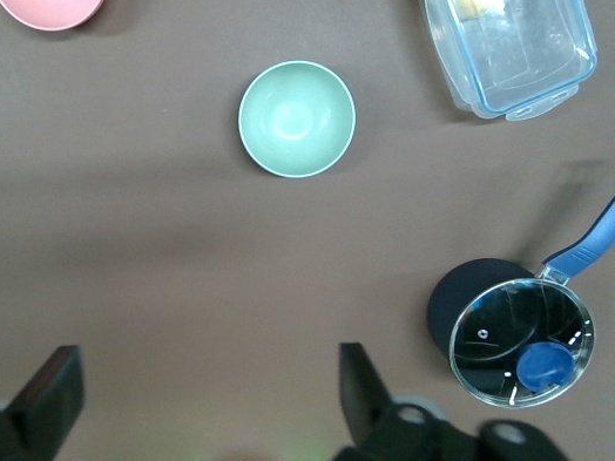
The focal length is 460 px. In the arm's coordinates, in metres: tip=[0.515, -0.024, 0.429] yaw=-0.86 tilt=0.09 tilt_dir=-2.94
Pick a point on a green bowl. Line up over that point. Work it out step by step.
Green bowl: at (298, 104)
Where the gripper would land: (244, 168)
Offset right in the image ≈ 0.068 m
Offset up in the image ≈ 0.081 m
Image right, in the arm's axes = (cos(yaw), sin(yaw)) = (cos(-0.86), sin(-0.86)) = (0.652, -0.758)
Image up, in the arm's axes = (-sin(yaw), cos(yaw)) = (0.758, 0.652)
Move = offset right × image right + offset up × image up = 0.068 × (0.652, -0.758) + 0.081 × (0.758, 0.652) = (0.106, 0.001) m
New position = tip + move = (0.515, -0.024) + (0.106, 0.001) = (0.621, -0.023) m
Length of the move = √(0.106² + 0.001²) = 0.106 m
Lined up to begin with (within 0.02 m)? 0.106 ≥ 0.02, so no
